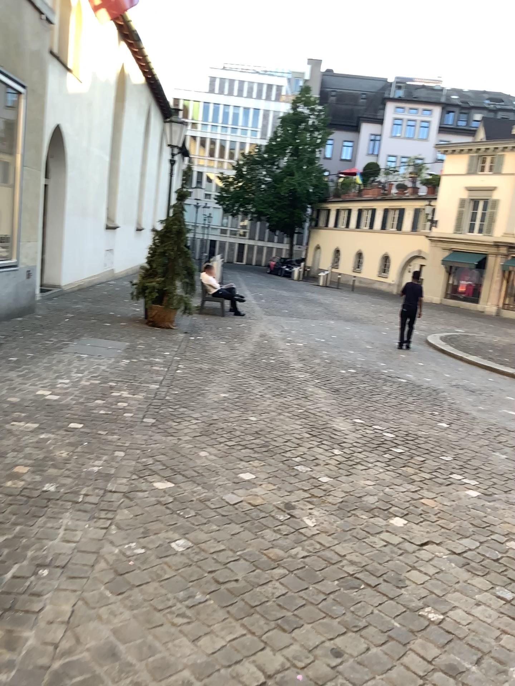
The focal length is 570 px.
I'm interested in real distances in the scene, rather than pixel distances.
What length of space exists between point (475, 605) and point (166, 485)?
1.83 meters

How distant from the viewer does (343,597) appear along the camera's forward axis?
97.6 inches

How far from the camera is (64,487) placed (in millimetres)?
3285

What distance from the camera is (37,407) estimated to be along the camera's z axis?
4.78 meters

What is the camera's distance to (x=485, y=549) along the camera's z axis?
307 centimetres

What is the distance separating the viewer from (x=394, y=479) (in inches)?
159

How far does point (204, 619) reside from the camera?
2.20 meters

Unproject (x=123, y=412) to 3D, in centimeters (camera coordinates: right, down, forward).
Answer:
(-115, 67, 493)

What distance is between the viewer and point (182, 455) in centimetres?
407

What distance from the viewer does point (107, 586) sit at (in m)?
2.35

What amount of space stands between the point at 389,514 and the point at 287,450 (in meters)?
1.17

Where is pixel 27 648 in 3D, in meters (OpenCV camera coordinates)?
(-0.79, 1.07, 1.95)

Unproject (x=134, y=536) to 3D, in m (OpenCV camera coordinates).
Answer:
(-0.60, 0.99, 2.81)

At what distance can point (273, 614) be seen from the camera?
2.30 m

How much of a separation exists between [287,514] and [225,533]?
46 centimetres

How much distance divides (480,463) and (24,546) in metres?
3.51
